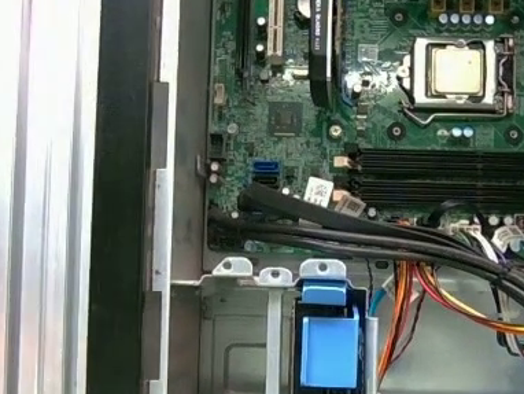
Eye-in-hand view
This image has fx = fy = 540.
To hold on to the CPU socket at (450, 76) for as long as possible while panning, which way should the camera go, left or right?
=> right
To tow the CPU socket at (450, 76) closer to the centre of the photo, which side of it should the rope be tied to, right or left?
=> left
